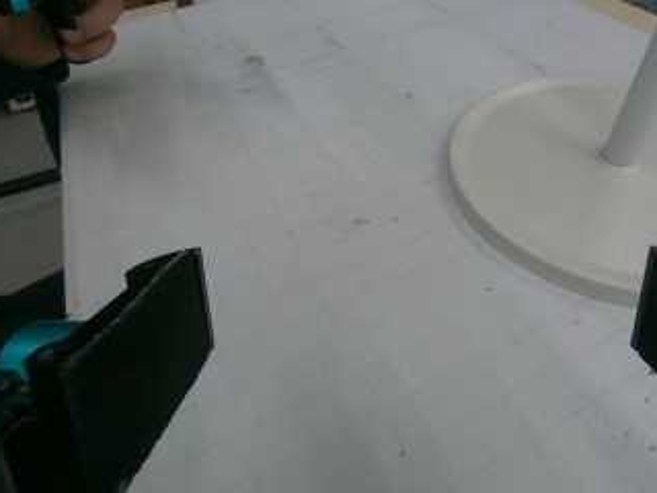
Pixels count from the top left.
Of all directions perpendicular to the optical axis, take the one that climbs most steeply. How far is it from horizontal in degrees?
approximately 43°
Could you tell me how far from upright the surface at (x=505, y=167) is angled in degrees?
approximately 88°
